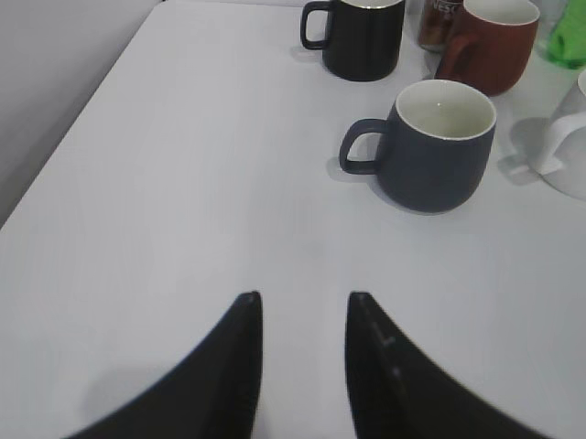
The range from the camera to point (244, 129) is 460 mm.
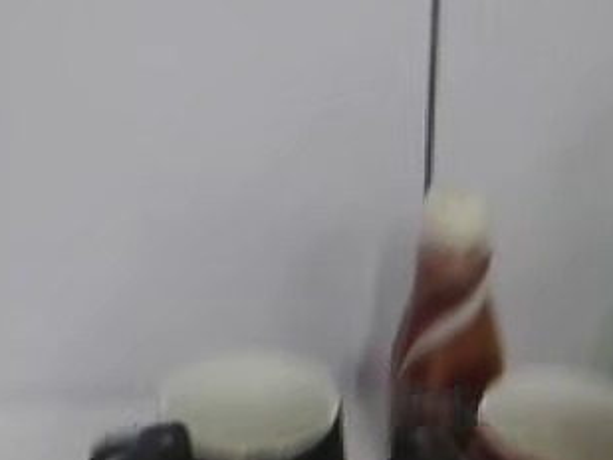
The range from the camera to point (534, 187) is 562 mm.
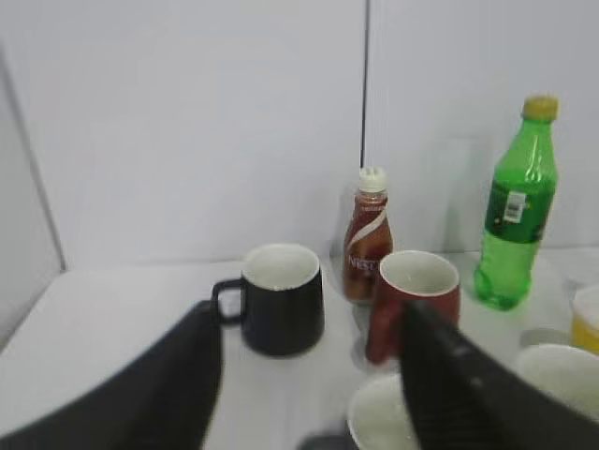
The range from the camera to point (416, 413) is 104 mm.
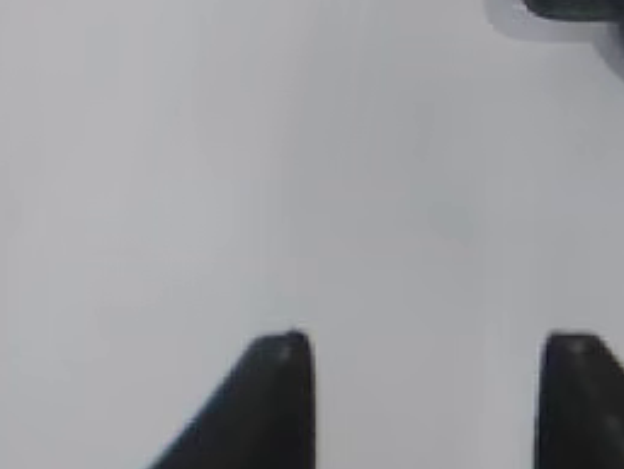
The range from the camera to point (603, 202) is 358 mm.
